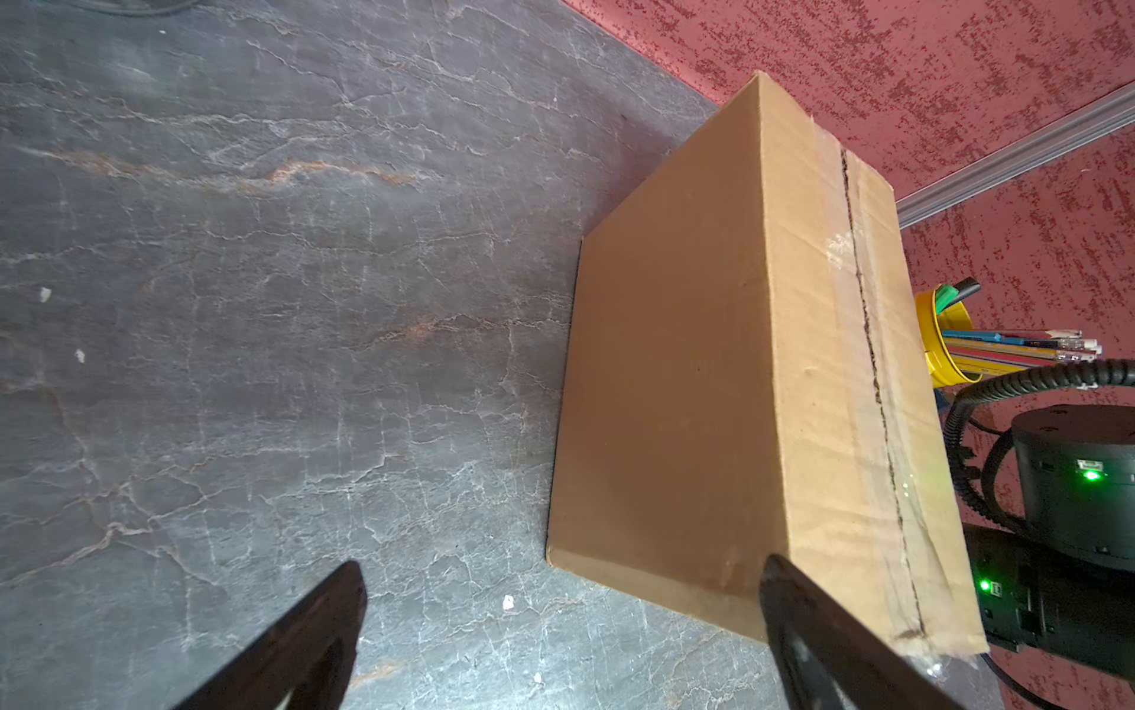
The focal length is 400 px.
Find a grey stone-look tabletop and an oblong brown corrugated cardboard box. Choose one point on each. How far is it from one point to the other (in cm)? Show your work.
Grey stone-look tabletop: at (246, 306), depth ≈ 20.9 cm
Oblong brown corrugated cardboard box: at (676, 399), depth ≈ 18.2 cm
Difference in the image plane ≈ 22.2 cm
Depth difference = 20.9 - 18.2 = 2.7 cm
Total distance = sqrt(difference in the image plane^2 + depth difference^2) = sqrt(22.2^2 + 2.7^2) = 22.4 cm
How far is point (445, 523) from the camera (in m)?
0.23
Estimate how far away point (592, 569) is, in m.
0.21
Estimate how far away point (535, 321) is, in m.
0.29
